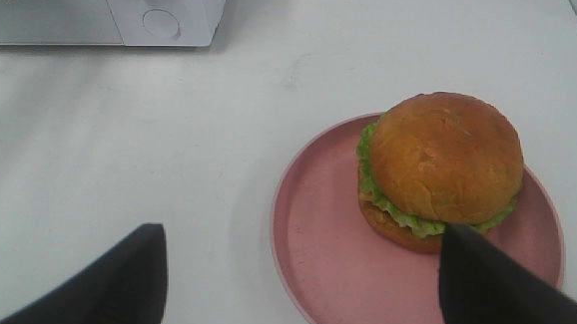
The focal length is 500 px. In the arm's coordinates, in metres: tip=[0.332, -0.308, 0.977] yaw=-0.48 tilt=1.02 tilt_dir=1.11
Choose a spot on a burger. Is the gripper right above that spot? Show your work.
Burger: at (444, 162)
Spot straight below the gripper: below the picture
Error right in the picture ≈ 0.085 m
Error up in the picture ≈ 0.119 m
Picture right, in the arm's axes = (cos(yaw), sin(yaw)) = (cos(-0.48), sin(-0.48)) = (0.887, -0.462)
Picture up, in the arm's axes = (-sin(yaw), cos(yaw)) = (0.462, 0.887)
Move = error right × picture right + error up × picture up = 0.085 × (0.887, -0.462) + 0.119 × (0.462, 0.887) = (0.130, 0.066) m
Target = tip + move = (0.332, -0.308) + (0.130, 0.066) = (0.462, -0.242) m
Length of the move = √(0.130² + 0.066²) = 0.146 m
Lined up (within 0.02 m)? 0.146 ≥ 0.02, so no
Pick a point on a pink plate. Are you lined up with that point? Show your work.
Pink plate: at (324, 248)
Spot straight below the gripper: below the picture
Error right in the picture ≈ 0.013 m
Error up in the picture ≈ 0.109 m
Picture right, in the arm's axes = (cos(yaw), sin(yaw)) = (cos(-0.48), sin(-0.48)) = (0.887, -0.462)
Picture up, in the arm's axes = (-sin(yaw), cos(yaw)) = (0.462, 0.887)
Move = error right × picture right + error up × picture up = 0.013 × (0.887, -0.462) + 0.109 × (0.462, 0.887) = (0.062, 0.091) m
Target = tip + move = (0.332, -0.308) + (0.062, 0.091) = (0.394, -0.217) m
Length of the move = √(0.062² + 0.091²) = 0.110 m
Lined up (within 0.02 m)? 0.110 ≥ 0.02, so no
